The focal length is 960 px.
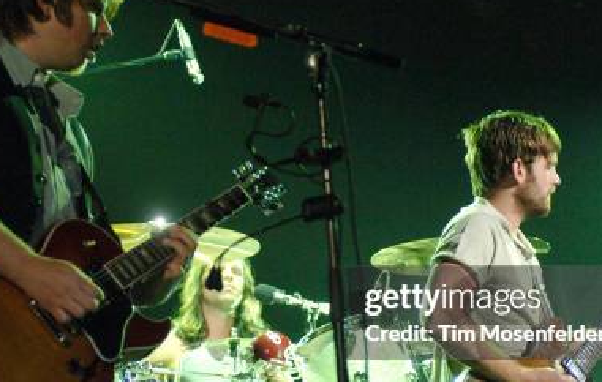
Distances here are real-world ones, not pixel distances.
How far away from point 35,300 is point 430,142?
614 cm

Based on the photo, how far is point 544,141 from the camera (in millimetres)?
4255

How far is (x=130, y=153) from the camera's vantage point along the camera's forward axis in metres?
7.83

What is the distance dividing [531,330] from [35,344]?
211 cm

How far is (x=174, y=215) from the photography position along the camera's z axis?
7.83 metres

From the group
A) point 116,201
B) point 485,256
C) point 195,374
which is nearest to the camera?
point 485,256

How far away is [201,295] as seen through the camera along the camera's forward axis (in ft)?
23.9

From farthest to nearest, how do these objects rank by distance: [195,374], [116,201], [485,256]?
[116,201]
[195,374]
[485,256]

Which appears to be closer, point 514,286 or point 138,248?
point 138,248

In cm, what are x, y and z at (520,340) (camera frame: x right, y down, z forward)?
(85, 58, 374)

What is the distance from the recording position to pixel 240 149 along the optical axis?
803cm

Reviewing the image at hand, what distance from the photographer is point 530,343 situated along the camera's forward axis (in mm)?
3780

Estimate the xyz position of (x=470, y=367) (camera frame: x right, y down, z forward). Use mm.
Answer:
(638, 666, 3628)

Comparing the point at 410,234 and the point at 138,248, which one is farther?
the point at 410,234

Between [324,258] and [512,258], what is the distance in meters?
4.34

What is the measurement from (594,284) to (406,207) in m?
1.65

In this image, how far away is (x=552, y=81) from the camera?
8.18 metres

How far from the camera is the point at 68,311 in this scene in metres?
2.41

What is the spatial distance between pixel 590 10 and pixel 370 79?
6.17 ft

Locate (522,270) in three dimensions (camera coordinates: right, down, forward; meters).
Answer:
(0.89, 0.32, 3.90)

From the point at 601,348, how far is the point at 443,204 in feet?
14.1

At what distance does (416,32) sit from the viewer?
813 cm

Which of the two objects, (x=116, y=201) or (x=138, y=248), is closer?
(x=138, y=248)
